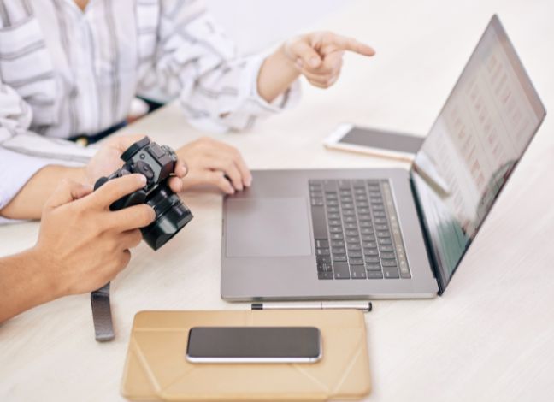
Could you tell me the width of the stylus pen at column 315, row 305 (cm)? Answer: 0.8 centimetres wide.
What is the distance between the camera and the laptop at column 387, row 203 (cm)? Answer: 126.4 centimetres or so.
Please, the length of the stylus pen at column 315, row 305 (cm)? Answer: close to 13.1 centimetres
